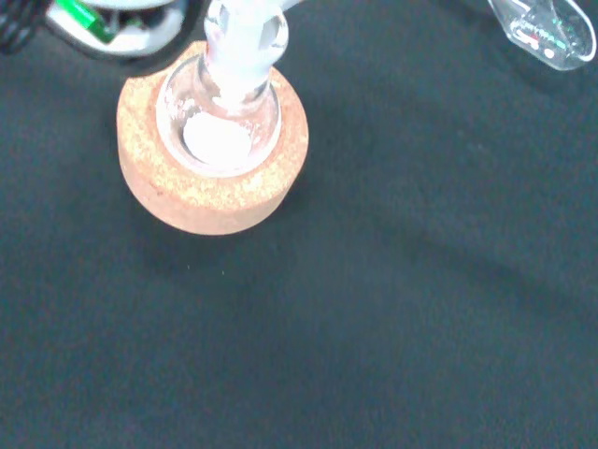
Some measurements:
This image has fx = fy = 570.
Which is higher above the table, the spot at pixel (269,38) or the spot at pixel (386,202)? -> the spot at pixel (269,38)
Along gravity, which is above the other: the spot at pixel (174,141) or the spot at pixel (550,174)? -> the spot at pixel (174,141)
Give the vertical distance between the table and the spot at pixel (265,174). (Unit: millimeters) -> 29mm
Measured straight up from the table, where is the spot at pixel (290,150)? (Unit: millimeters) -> 29mm
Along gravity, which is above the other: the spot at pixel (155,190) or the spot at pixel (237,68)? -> the spot at pixel (237,68)
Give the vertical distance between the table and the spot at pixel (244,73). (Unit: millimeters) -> 74mm
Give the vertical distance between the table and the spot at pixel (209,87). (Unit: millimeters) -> 59mm
